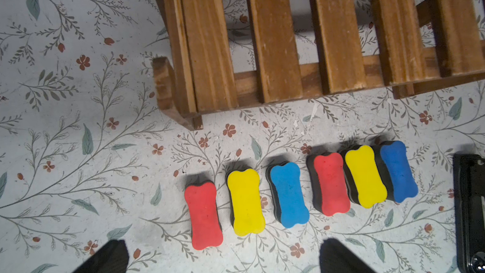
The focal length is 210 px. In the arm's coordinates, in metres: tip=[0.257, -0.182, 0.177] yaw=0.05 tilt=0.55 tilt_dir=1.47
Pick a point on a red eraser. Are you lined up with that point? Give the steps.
Red eraser: pixel (200, 195)
Where the gripper would land: (208, 190)
Gap right in the image ≈ -0.009 m
Gap up in the image ≈ -0.005 m
Image right, in the arm's axes = (cos(yaw), sin(yaw)) = (cos(0.05), sin(0.05)) = (0.999, 0.050)
Image up, in the arm's axes = (-sin(yaw), cos(yaw)) = (-0.050, 0.999)
Move = gap right × image right + gap up × image up = -0.009 × (0.999, 0.050) + (-0.005) × (-0.050, 0.999) = (-0.009, -0.005) m
Goal = tip + move = (0.257, -0.182) + (-0.009, -0.005) = (0.248, -0.187) m
Length of the move = √((-0.009)² + (-0.005)²) = 0.010 m
Lined up (within 0.02 m)? 0.010 < 0.02, so yes
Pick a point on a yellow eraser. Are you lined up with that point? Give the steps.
Yellow eraser: pixel (248, 218)
Where the gripper would land: (208, 190)
Gap right in the image ≈ 0.045 m
Gap up in the image ≈ -0.031 m
Image right, in the arm's axes = (cos(yaw), sin(yaw)) = (cos(0.05), sin(0.05)) = (0.999, 0.050)
Image up, in the arm's axes = (-sin(yaw), cos(yaw)) = (-0.050, 0.999)
Move = gap right × image right + gap up × image up = 0.045 × (0.999, 0.050) + (-0.031) × (-0.050, 0.999) = (0.047, -0.029) m
Goal = tip + move = (0.257, -0.182) + (0.047, -0.029) = (0.304, -0.211) m
Length of the move = √(0.047² + (-0.029)²) = 0.055 m
Lined up (within 0.02 m)? 0.055 ≥ 0.02, so no
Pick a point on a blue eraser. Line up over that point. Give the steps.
Blue eraser: pixel (290, 210)
Where the gripper would land: (208, 190)
Gap right in the image ≈ 0.097 m
Gap up in the image ≈ -0.025 m
Image right, in the arm's axes = (cos(yaw), sin(yaw)) = (cos(0.05), sin(0.05)) = (0.999, 0.050)
Image up, in the arm's axes = (-sin(yaw), cos(yaw)) = (-0.050, 0.999)
Move = gap right × image right + gap up × image up = 0.097 × (0.999, 0.050) + (-0.025) × (-0.050, 0.999) = (0.098, -0.020) m
Goal = tip + move = (0.257, -0.182) + (0.098, -0.020) = (0.355, -0.202) m
Length of the move = √(0.098² + (-0.020)²) = 0.100 m
Lined up already (within 0.02 m)? 0.100 ≥ 0.02, so no
